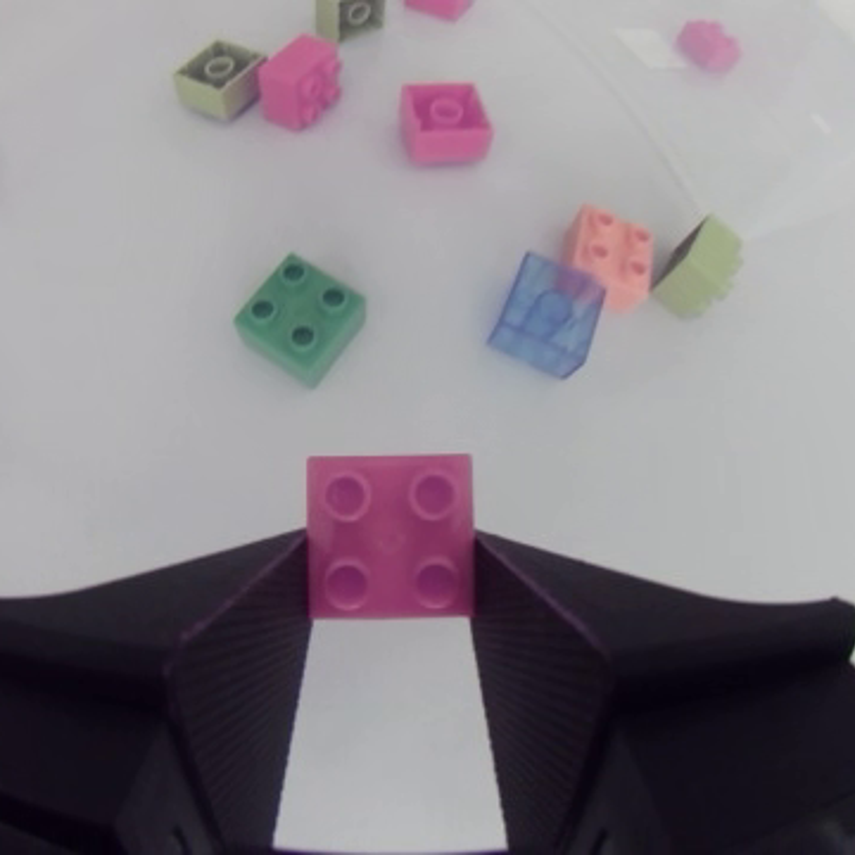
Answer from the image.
What's the minimum gripper opening that fits around the blue brick near column 545, row 331? Measure in cm. Write numbers in words.
Answer: three centimetres
How much distance separates the camera from the blue brick near column 545, row 331? Measure in cm. Write numbers in words.
Answer: seventeen centimetres
How wide must the gripper open to fit around the glossy square pink brick near column 390, row 502? Measure in cm. Write numbers in words.
Answer: three centimetres
Find the distance between the glossy square pink brick near column 390, row 502 and the camera. Measure in cm. Write numbers in words.
Answer: ten centimetres
